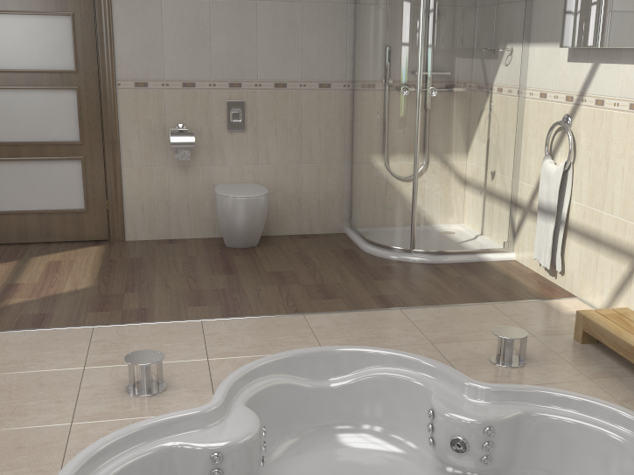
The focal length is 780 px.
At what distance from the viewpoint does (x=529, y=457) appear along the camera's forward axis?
296cm

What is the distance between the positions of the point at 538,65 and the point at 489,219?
0.96 m

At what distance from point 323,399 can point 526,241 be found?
6.56ft

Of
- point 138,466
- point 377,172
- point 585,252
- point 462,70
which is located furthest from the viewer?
point 377,172

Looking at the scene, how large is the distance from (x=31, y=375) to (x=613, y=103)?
9.60 ft

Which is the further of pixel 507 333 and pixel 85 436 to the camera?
pixel 507 333

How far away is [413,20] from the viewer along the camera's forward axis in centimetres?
455

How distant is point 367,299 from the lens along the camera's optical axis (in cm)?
409

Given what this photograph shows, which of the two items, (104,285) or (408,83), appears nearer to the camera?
(104,285)

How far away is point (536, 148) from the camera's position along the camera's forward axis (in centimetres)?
457

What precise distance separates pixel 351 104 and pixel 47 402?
10.5 feet

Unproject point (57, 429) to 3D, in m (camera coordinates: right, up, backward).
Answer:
(-0.89, -0.66, -2.67)

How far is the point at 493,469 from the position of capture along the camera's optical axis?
2938 millimetres

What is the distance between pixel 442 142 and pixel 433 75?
0.40m

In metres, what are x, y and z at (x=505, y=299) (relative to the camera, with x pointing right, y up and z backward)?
(1.01, -0.33, -4.10)

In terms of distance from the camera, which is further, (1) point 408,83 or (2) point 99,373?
(1) point 408,83

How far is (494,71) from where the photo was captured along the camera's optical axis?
461cm

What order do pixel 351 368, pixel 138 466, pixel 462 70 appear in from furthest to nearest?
1. pixel 462 70
2. pixel 351 368
3. pixel 138 466

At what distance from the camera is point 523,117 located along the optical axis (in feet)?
15.5

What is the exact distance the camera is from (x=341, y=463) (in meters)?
3.21

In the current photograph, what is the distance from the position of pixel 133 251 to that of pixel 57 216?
0.61m

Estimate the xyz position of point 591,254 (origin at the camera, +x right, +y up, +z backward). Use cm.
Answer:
(143, -9, -400)

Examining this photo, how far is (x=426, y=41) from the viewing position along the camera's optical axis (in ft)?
14.9
